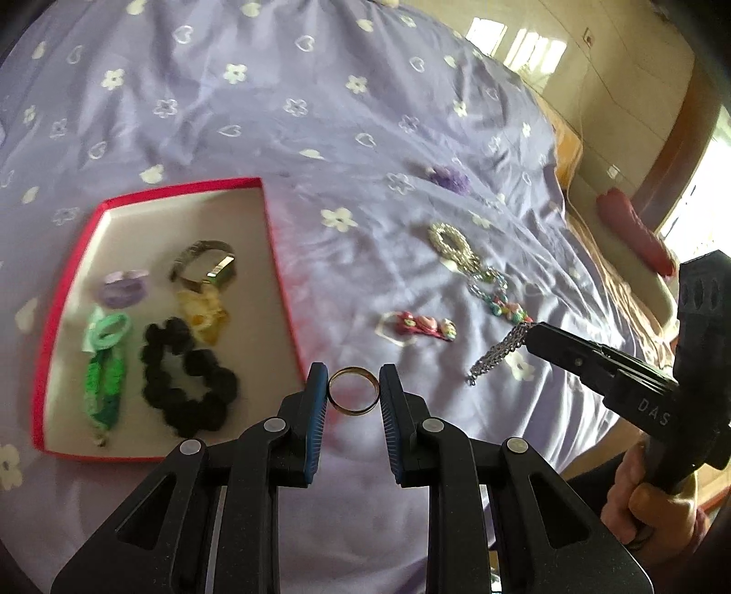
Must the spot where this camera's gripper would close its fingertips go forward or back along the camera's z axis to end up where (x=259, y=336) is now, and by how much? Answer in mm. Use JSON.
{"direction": "forward", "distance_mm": 71}

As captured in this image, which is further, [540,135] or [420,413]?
[540,135]

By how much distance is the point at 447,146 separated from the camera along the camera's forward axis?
561mm

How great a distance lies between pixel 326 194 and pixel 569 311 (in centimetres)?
38.0

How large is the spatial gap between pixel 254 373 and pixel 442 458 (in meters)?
0.15

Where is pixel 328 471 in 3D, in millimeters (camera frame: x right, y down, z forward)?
(-14, 100, 144)

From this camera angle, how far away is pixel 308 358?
20.1 centimetres

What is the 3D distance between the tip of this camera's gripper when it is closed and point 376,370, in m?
0.08

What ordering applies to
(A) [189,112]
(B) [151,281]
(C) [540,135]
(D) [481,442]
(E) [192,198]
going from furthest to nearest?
1. (C) [540,135]
2. (A) [189,112]
3. (E) [192,198]
4. (B) [151,281]
5. (D) [481,442]

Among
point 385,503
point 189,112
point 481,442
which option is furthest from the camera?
point 189,112

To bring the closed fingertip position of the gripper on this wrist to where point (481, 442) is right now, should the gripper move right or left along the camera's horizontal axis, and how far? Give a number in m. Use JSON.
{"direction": "right", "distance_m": 0.040}

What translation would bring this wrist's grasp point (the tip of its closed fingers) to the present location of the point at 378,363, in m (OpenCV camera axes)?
(0.020, 0.013, 0.081)

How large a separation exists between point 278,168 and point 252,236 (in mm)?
141

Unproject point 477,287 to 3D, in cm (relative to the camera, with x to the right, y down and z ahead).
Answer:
(14.8, -1.6, 31.1)

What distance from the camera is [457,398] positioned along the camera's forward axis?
20.1 cm

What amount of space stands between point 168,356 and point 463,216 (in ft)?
1.37

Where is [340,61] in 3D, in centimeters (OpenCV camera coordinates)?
(-2.4, -47.7, 41.4)

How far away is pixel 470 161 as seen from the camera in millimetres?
584

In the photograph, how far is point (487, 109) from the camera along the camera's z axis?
52.4 centimetres

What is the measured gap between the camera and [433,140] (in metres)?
0.55

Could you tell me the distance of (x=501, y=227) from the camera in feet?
1.47

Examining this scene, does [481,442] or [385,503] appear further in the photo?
[385,503]

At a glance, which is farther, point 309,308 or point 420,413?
point 309,308

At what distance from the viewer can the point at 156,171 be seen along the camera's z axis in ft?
0.99

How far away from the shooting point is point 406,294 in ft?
0.90

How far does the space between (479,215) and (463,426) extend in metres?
0.37

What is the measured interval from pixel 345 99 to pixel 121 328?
0.54 metres
